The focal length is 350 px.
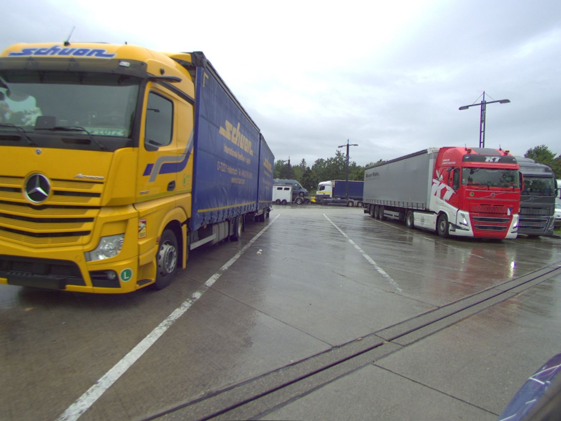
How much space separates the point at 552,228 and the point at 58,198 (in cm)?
1975

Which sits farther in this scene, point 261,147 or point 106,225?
point 261,147

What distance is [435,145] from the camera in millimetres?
16826

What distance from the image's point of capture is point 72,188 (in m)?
4.16

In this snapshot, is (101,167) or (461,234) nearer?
(101,167)

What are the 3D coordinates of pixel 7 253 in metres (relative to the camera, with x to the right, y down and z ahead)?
(-3.42, 0.52, 4.18)

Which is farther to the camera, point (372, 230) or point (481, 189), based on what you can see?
point (372, 230)

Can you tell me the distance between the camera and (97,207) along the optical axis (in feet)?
14.4

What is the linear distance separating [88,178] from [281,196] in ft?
144

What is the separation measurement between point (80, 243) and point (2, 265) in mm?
1166

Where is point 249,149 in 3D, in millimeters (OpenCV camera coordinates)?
(-1047, -1962, 11673)

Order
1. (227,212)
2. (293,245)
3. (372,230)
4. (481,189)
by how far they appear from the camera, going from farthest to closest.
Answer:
(372,230), (481,189), (293,245), (227,212)

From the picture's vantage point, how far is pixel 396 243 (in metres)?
12.4

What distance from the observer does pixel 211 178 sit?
7.25 metres

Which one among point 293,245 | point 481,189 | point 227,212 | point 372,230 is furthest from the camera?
point 372,230

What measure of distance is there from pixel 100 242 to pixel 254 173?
9.10 meters

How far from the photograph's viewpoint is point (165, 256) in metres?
5.35

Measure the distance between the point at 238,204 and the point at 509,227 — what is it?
35.9 feet

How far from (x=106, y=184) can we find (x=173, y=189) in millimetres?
1239

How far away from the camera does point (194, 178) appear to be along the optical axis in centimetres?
641

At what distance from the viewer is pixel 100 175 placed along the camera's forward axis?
164 inches

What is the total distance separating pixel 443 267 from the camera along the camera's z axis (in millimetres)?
8522

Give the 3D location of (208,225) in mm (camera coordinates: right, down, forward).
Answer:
(-1743, 337, 8352)
